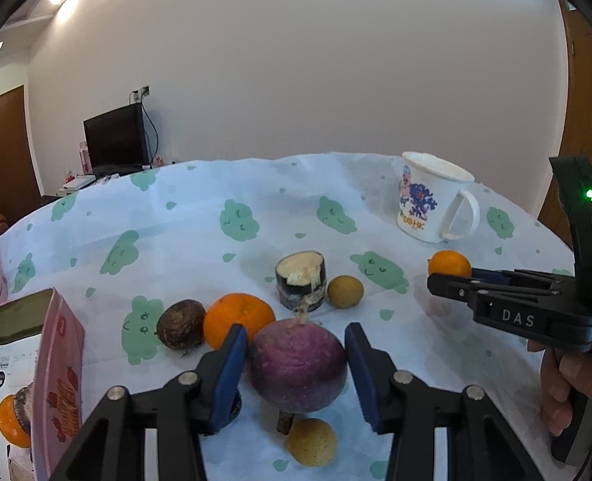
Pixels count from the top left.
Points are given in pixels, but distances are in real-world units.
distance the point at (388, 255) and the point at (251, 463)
approx. 0.234 metres
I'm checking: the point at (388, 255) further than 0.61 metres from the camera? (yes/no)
no
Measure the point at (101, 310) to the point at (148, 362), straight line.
approx. 0.081 metres
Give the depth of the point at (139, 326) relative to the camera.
approx. 0.165 metres
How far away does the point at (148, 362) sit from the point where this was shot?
approx. 0.140 metres
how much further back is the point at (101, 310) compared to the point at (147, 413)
approx. 0.115 metres
